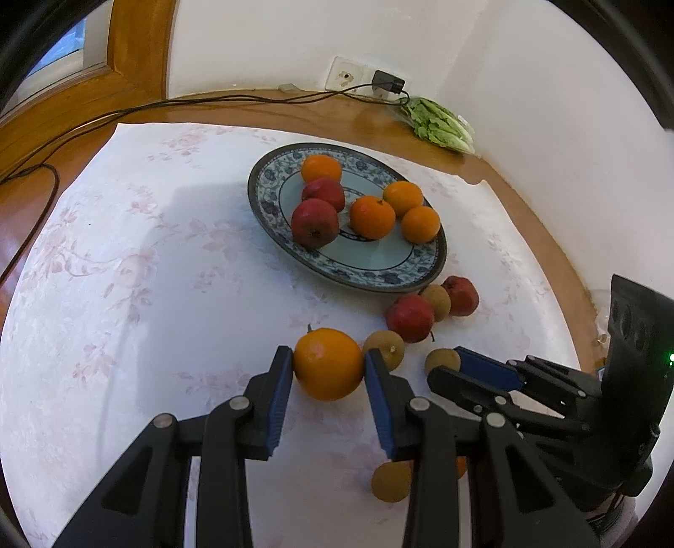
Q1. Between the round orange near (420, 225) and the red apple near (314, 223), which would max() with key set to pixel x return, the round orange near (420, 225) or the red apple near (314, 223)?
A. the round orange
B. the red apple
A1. A.

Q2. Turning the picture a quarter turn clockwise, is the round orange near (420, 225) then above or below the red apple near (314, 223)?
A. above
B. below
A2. B.

